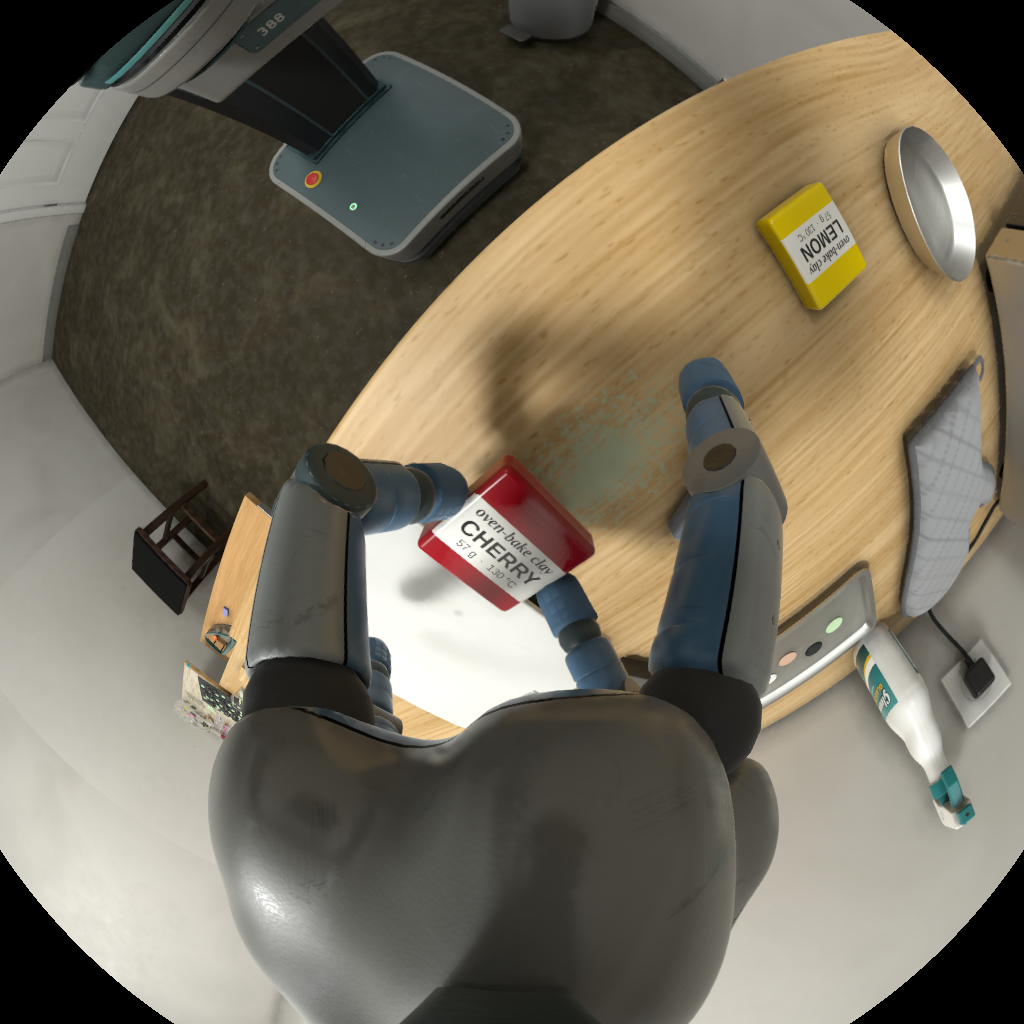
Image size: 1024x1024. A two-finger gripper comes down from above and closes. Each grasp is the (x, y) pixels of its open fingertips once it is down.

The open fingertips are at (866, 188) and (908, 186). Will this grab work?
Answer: Yes

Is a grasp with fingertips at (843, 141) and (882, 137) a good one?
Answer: No

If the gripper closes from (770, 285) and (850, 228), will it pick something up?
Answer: Yes

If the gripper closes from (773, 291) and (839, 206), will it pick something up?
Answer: Yes

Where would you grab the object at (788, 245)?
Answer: [[770, 183], [840, 303]]

